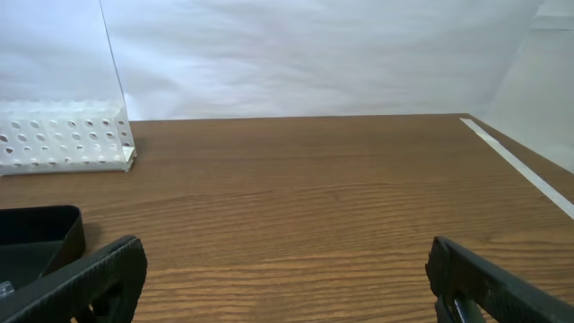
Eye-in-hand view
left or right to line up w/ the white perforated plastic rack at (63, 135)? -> left
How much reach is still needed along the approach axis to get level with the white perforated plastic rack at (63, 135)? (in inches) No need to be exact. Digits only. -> 10
